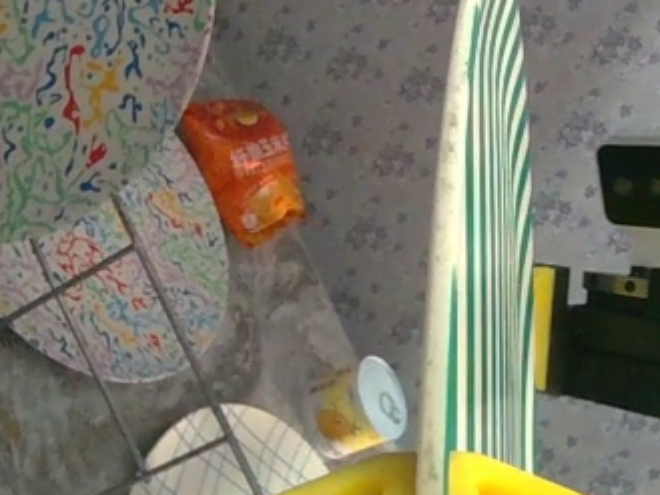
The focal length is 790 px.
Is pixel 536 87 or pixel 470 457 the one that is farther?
pixel 536 87

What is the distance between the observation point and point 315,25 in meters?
0.85

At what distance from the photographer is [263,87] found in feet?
2.93

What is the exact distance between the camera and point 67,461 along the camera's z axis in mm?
494

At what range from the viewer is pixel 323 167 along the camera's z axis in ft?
2.88

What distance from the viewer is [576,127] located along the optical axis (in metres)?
0.75

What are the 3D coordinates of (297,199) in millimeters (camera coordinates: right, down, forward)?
(-29, -47, 759)

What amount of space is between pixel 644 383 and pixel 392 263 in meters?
0.52

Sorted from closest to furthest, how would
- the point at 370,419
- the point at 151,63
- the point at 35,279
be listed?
the point at 151,63
the point at 35,279
the point at 370,419

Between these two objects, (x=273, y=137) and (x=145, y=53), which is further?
(x=273, y=137)

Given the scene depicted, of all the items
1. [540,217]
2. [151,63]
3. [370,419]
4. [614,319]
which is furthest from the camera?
[540,217]

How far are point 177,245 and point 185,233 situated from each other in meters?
0.02

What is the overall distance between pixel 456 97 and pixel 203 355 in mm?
551

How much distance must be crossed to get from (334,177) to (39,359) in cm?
43.7

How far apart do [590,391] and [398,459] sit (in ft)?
1.01

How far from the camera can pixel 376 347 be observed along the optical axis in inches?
35.06

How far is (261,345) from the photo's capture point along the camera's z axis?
694 millimetres

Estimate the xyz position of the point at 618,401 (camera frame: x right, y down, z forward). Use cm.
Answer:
(13.5, 7.3, 36.0)

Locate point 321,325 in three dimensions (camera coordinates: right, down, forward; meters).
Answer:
(-0.006, 0.076, 0.784)

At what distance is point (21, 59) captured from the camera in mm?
399

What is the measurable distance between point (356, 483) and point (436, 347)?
16 millimetres

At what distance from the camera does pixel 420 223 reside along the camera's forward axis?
84.1cm

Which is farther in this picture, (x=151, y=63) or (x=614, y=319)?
(x=151, y=63)
